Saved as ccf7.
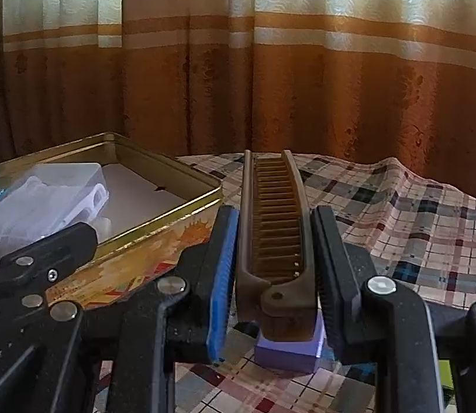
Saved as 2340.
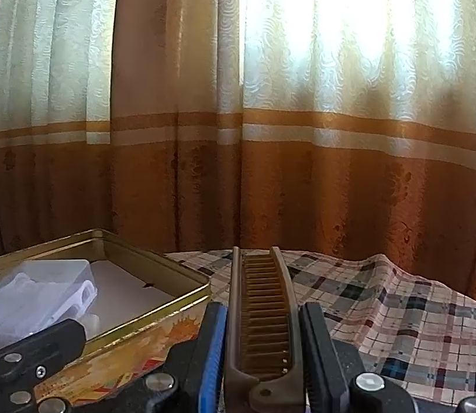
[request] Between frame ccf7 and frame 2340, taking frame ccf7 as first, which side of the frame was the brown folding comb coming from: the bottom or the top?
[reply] The top
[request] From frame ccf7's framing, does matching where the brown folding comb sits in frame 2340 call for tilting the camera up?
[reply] Yes
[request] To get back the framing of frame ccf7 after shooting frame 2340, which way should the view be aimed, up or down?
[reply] Down
